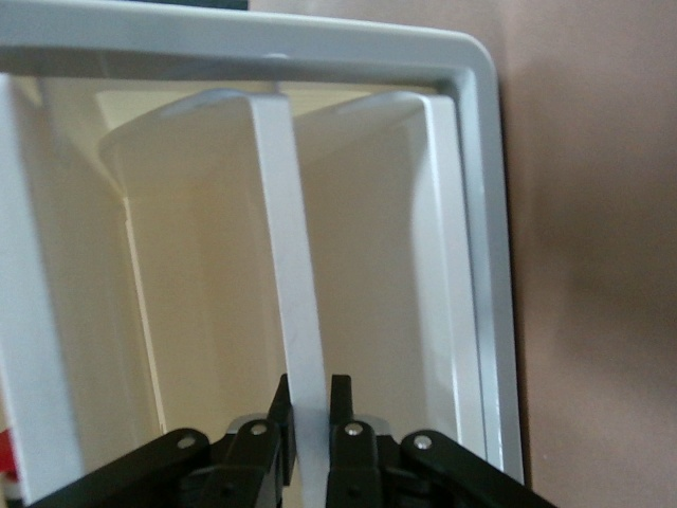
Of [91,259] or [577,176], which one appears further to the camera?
[91,259]

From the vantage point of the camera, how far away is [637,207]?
0.117 metres

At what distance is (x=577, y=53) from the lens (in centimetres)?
12.7

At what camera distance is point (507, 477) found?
97mm

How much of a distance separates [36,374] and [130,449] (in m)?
0.084

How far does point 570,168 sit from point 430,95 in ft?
0.182

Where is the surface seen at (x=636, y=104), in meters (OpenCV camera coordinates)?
(0.082, -0.043, 0.114)

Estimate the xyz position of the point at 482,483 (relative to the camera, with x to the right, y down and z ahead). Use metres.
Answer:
(0.033, 0.052, 0.094)

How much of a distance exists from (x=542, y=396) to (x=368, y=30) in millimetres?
145

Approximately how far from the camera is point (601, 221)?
0.417 feet

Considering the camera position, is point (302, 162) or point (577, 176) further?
point (302, 162)

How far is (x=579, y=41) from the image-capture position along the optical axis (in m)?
0.126

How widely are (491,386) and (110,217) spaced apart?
23.9cm

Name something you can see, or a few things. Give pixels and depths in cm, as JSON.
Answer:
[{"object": "drawer", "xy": [286, 243], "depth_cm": 12.4}]

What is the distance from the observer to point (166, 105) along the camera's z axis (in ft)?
0.460

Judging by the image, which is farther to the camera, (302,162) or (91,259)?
(302,162)

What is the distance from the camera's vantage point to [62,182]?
0.132 meters

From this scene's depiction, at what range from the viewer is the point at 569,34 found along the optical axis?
12.9 centimetres
